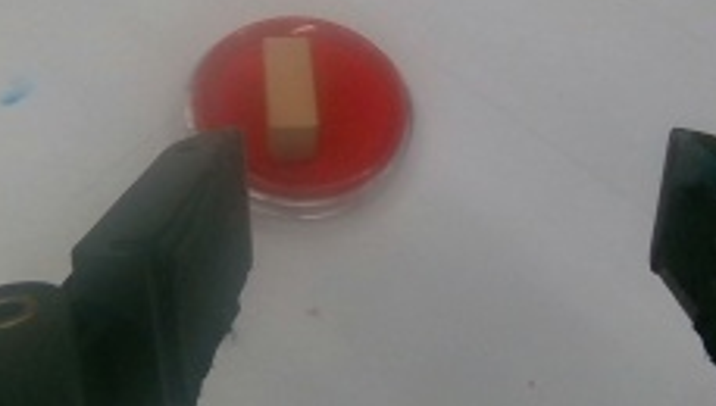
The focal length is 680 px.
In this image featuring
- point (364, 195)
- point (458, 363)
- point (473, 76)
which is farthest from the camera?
point (473, 76)

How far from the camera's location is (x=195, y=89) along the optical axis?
0.24 meters

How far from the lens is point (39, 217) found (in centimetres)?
22.5

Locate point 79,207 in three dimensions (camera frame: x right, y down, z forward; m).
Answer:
(-0.090, 0.001, 0.228)

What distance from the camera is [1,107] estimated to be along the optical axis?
240mm

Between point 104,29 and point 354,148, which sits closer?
point 354,148

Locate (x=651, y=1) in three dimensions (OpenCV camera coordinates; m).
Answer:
(0.141, -0.097, 0.312)

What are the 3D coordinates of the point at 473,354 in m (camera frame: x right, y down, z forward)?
(0.038, 0.049, 0.224)

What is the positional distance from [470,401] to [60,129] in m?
0.17

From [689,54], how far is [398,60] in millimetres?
139

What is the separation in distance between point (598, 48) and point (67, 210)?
0.22 m

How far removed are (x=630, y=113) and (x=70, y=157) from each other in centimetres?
21.8

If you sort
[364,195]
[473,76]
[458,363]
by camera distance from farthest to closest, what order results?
[473,76], [364,195], [458,363]

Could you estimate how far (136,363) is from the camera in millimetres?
72

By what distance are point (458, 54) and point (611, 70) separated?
0.229ft

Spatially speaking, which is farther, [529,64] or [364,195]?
[529,64]

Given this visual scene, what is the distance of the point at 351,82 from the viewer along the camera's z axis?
0.813ft

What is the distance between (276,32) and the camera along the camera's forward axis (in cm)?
25.3

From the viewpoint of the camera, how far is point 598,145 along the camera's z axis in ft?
0.89

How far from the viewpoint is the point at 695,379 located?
23.1 cm

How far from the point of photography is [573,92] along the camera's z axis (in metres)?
0.28

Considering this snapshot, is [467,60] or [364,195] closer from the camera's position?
[364,195]

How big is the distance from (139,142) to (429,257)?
0.11 metres
